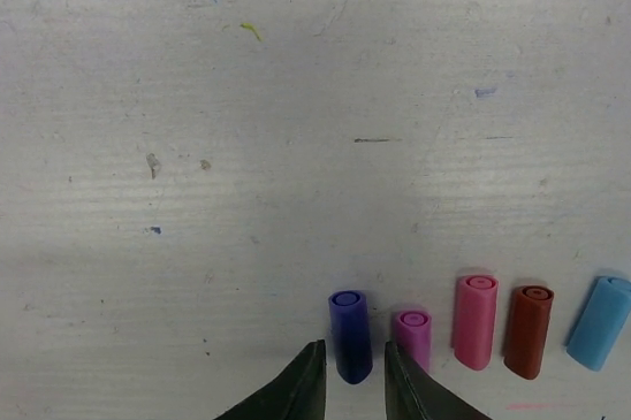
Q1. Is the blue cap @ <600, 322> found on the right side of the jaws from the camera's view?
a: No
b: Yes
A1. b

